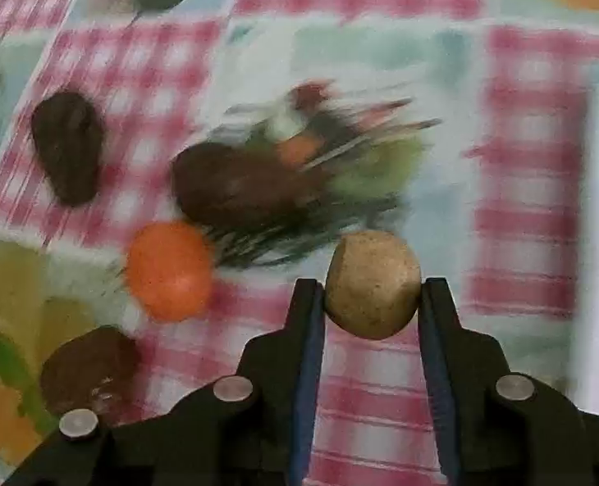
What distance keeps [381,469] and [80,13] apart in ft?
0.94

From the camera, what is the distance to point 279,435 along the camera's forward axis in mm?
75

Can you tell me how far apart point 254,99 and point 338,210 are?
65mm

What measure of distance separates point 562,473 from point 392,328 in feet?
0.20

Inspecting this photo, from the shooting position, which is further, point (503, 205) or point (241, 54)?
point (241, 54)

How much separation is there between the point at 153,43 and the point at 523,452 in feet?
0.80

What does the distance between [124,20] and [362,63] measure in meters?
0.14

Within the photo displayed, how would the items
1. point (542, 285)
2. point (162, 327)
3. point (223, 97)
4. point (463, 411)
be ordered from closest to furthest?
1. point (463, 411)
2. point (542, 285)
3. point (162, 327)
4. point (223, 97)

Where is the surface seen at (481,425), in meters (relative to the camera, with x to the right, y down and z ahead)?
(0.027, 0.030, 0.072)

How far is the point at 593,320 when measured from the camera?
0.481ft

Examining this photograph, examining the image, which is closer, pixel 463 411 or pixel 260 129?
pixel 463 411

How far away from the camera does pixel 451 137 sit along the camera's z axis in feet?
0.60

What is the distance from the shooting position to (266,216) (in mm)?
178

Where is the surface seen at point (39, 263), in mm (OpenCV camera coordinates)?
(-121, 13, 214)

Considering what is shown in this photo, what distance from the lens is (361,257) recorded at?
115mm

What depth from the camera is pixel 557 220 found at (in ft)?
0.54

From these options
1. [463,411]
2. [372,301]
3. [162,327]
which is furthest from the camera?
[162,327]

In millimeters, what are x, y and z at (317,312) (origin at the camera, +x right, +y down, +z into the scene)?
(4, 15, 109)

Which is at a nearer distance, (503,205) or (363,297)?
(363,297)

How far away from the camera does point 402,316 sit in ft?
0.38

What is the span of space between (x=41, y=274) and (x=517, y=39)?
0.770 feet

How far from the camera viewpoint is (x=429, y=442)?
153 millimetres

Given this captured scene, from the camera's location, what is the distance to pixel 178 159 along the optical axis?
0.589 feet
